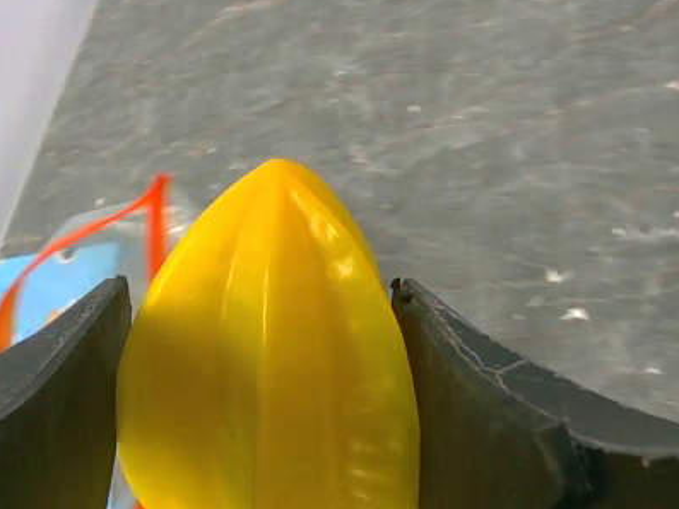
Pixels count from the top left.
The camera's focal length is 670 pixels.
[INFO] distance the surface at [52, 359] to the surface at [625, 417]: 0.075 metres
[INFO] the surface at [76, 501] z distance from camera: 0.102 metres
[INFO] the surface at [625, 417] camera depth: 0.079 metres
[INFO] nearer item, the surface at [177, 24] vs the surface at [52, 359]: The surface at [52, 359]
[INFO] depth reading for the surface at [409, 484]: 0.124 metres
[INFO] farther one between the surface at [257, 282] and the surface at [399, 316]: The surface at [399, 316]
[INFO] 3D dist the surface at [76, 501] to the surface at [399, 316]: 0.072 metres
